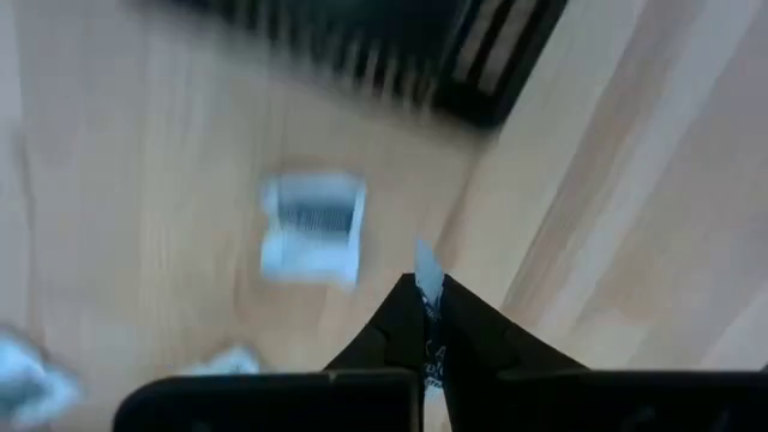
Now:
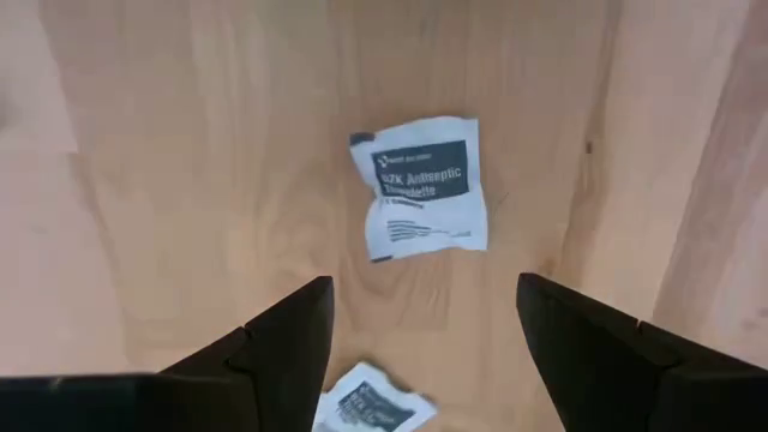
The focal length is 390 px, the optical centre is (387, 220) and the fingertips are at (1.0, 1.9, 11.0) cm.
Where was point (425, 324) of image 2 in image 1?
[299, 326]
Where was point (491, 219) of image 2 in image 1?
[363, 260]
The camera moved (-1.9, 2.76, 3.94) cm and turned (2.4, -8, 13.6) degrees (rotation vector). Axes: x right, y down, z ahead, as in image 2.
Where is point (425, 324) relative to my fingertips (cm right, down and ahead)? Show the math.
Same point in image 1: (299, 326)
Lens distortion: small
Without the rotation = (299, 326) rotated by (-2.4, 8, -13.6) degrees = (383, 353)
Shift in x = 383 - 425 = -42 px
Pixels from centre = 383 - 387 = -4 px
Depth = (focal length * move right - pixels from centre * move ahead) / shift = (390 * (-1.9) - (-4) * 3.94) / (-42) = (-741 - (-15.76)) / (-42) = -725.24 / (-42) = 17.3 cm
Right of the camera = (x - centre x) * depth / focal length = (425 - 387) * 17.3 / 390 = 1.7 cm
Down from the camera = (y - centre y) * depth / focal length = (324 - 220) * 17.3 / 390 = 4.6 cm
Offset = (right, down, depth) - fingertips = (1.7, 4.6, 17.3) - (1.0, 1.9, 11.0) = (0.7, 2.7, 6.3) cm
Between the fingers? no
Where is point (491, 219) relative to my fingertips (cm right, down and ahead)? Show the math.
Same point in image 1: (363, 260)
Lens distortion: small
Without the rotation = (363, 260) rotated by (-2.4, 8, -13.6) degrees = (429, 275)
Shift in x = 429 - 491 = -62 px
Pixels from centre = 429 - 387 = 42 px
Depth = (focal length * move right - pixels from centre * move ahead) / shift = (390 * (-1.9) - 42 * 3.94) / (-62) = (-741 - 165.48) / (-62) = -906.48 / (-62) = 14.6 cm
Right of the camera = (x - centre x) * depth / focal length = (491 - 387) * 14.6 / 390 = 3.9 cm
Down from the camera = (y - centre y) * depth / focal length = (219 - 220) * 14.6 / 390 = 0.0 cm
Offset = (right, down, depth) - fingertips = (3.9, 0.0, 14.6) - (1.0, 1.9, 11.0) = (2.9, -1.9, 3.6) cm
Between the fingers? no
